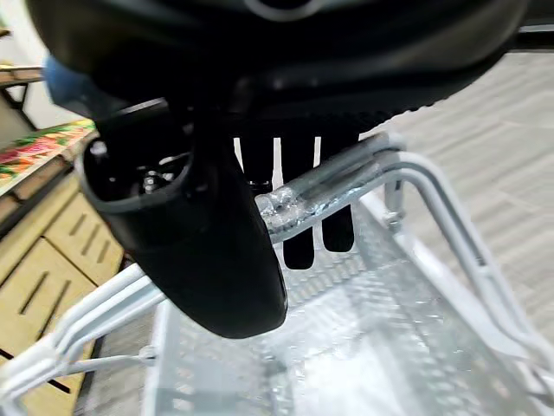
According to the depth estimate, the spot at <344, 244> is 126 millimeters from the camera.
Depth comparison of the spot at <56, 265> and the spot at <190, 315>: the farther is the spot at <56, 265>.
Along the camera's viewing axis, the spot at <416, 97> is 58 millimeters out.
